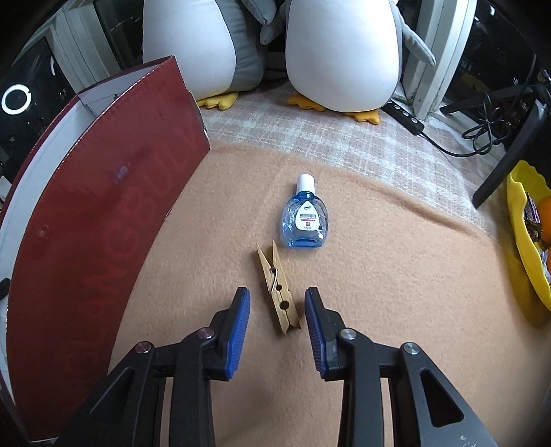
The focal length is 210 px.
1. Which is the more distant of the spot at <159, 327> and the spot at <219, 93>? Tell me briefly.
My answer is the spot at <219, 93>.
2. how far is it the spot at <278, 284> to the spot at <420, 148>
Tell me briefly.
Close to 212mm.
3. Could you figure out which of the spot at <234, 282> and the spot at <222, 193> is farther away? Tell me briefly.
It would be the spot at <222, 193>.
4. From the camera's point of view, is the spot at <173, 151> or the spot at <420, 148> farther away? Tell me briefly.
The spot at <420, 148> sits farther back.
5. How far does the spot at <219, 93> sit from the spot at <234, 282>? Tell me briefly.
I'd say 222mm.
6. Estimate the distance from the camera to the spot at <278, 284>. Tell me briefly.
It's 128mm away.
